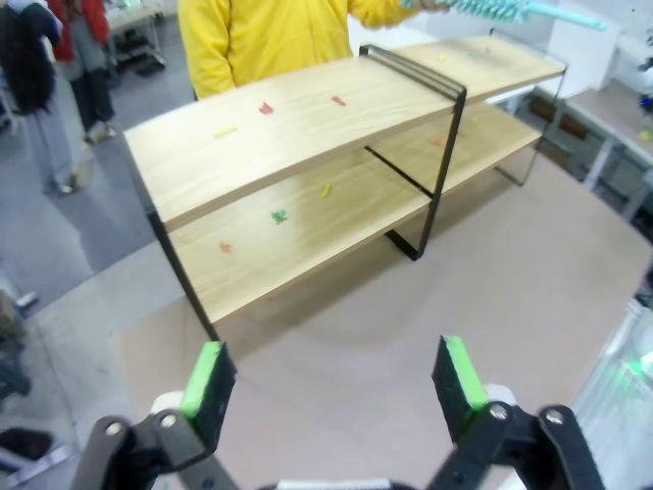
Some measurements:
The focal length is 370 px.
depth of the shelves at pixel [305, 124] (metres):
0.407
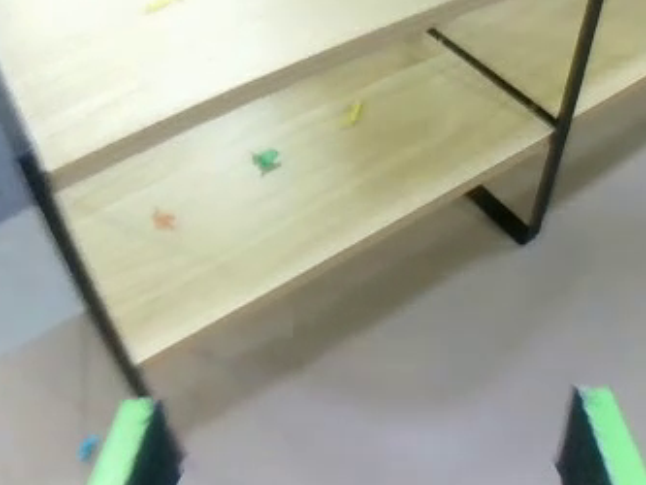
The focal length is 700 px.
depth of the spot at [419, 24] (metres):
0.395
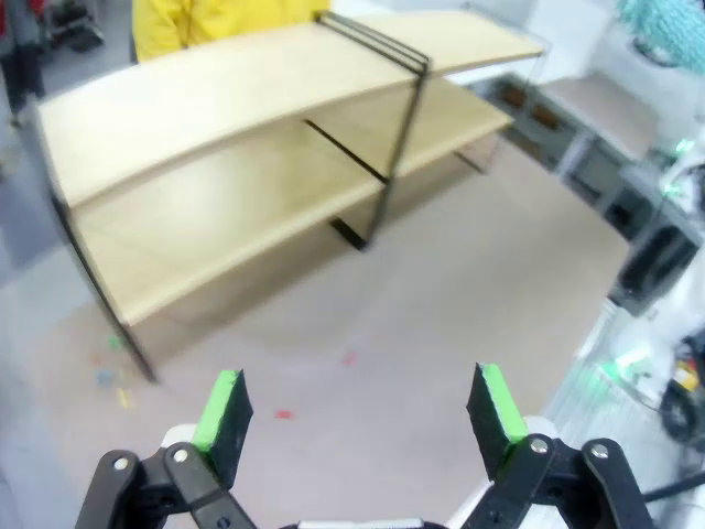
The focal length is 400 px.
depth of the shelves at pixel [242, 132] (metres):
0.323
